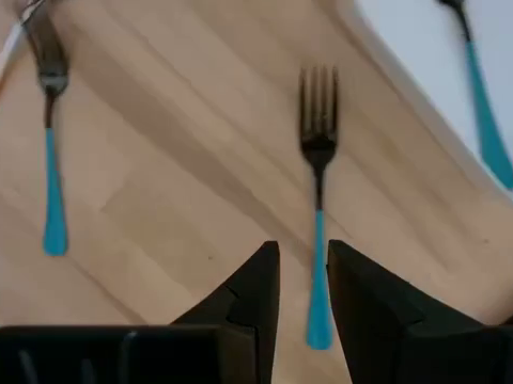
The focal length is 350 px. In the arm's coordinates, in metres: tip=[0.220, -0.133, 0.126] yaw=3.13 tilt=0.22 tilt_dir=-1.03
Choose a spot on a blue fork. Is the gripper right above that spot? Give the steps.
Blue fork: pixel (320, 235)
Where the gripper would land: (312, 188)
Error right in the image: about 0.006 m
Error up in the image: about -0.033 m
Image right, in the arm's axes = (cos(yaw), sin(yaw)) = (cos(3.13), sin(3.13)) = (-1.000, 0.012)
Image up, in the arm's axes = (-sin(yaw), cos(yaw)) = (-0.012, -1.000)
Move = error right * image right + error up * image up = 0.006 * (-1.000, 0.012) + (-0.033) * (-0.012, -1.000) = (-0.006, 0.033) m
Goal = tip + move = (0.220, -0.133) + (-0.006, 0.033) = (0.214, -0.100) m
Distance to move = sqrt((-0.006)^2 + 0.033^2) = 0.034 m
Lined up (within 0.02 m)? 0.034 >= 0.02, so no
